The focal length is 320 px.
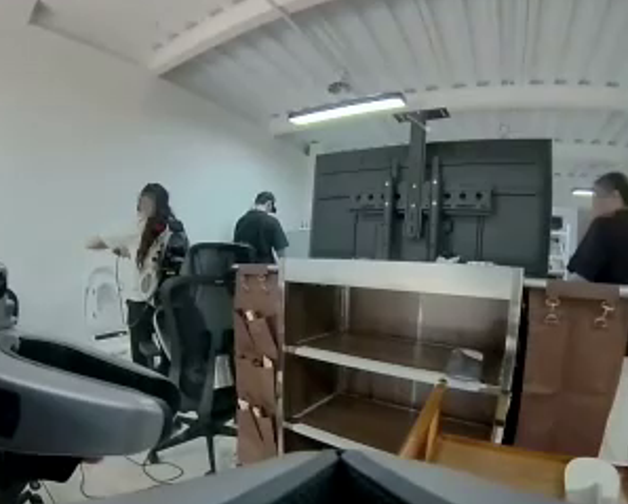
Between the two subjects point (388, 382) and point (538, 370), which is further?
point (388, 382)

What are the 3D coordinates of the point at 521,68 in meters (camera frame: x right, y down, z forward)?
(1.760, -1.666, 2.295)

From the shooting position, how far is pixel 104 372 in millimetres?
161

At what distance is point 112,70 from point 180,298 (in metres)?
2.471

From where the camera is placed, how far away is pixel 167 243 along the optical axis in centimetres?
163.4

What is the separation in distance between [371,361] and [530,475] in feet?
1.704

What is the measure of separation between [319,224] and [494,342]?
103.6 centimetres

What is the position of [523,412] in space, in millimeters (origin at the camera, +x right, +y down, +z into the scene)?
(519, 390, 627)

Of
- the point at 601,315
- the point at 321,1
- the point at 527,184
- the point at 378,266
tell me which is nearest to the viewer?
the point at 601,315

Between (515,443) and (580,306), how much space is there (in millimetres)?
384

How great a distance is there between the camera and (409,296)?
1.223 metres

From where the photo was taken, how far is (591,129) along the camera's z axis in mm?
2849

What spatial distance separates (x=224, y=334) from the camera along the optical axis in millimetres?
1401

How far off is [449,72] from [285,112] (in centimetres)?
198.0

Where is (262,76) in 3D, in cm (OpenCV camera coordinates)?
(-53.0, -174.9, 302.9)

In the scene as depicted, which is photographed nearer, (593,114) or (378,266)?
(378,266)

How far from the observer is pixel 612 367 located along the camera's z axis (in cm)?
52.1

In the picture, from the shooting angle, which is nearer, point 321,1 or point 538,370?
point 538,370

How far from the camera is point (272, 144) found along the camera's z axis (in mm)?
4048

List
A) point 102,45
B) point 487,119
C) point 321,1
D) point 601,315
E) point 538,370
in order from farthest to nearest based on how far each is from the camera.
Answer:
point 487,119
point 102,45
point 321,1
point 538,370
point 601,315

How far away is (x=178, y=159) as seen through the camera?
9.849 feet

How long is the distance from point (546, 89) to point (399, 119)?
86.98 inches

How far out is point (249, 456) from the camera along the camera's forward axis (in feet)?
3.843
